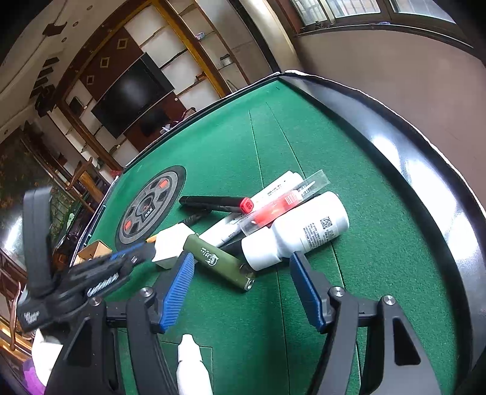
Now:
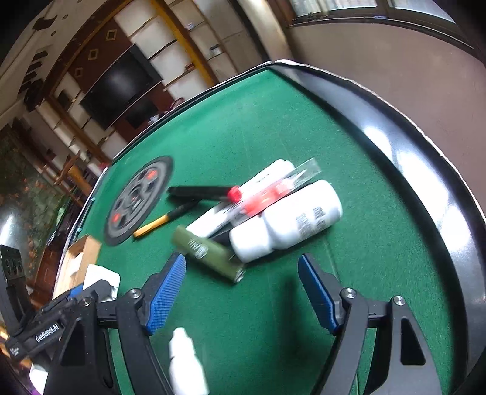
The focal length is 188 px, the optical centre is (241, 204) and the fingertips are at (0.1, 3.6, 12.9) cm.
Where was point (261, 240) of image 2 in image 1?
[270, 250]
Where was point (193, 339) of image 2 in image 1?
[200, 345]
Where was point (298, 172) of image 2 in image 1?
[308, 183]
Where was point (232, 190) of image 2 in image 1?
[243, 201]
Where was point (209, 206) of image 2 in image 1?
[221, 216]
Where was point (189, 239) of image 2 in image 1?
[201, 247]
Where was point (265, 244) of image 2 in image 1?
[275, 254]
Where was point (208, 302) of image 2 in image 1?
[217, 309]
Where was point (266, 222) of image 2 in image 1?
[275, 232]
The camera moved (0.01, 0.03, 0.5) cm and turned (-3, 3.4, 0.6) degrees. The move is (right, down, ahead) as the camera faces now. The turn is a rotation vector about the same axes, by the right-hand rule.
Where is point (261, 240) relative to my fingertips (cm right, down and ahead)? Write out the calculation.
In image 1: (270, 250)
Lens distortion: small
With the camera's turn undone = (270, 250) rotated by (3, -3.4, -0.6) degrees = (259, 239)
Parallax in x = 259 - 261 = -2 px, too small to triangulate
Depth by eye ≈ 12.1 cm
Right of the camera = (x - centre x) × depth / focal length = (261 - 241) × 12.1 / 188 = 1.3 cm
Down from the camera = (y - centre y) × depth / focal length = (240 - 204) × 12.1 / 188 = 2.3 cm
From the fingertips = (right, down, depth) - fingertips = (1.3, 2.3, 12.1) - (0.1, 3.6, 12.9) = (1.2, -1.3, -0.8) cm
Would the fingertips close on that exact spot? maybe
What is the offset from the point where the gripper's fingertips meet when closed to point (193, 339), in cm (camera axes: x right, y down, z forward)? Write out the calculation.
In image 1: (200, 345)
Lens distortion: too large to triangulate
Depth by eye ≈ 12.4 cm
Right of the camera ≈ -4.0 cm
Down from the camera ≈ 11.3 cm
From the fingertips = (right, down, depth) - fingertips = (-4.0, 11.3, 12.4) - (0.1, 3.6, 12.9) = (-4.1, 7.7, -0.5) cm
Would the fingertips close on that exact spot? no
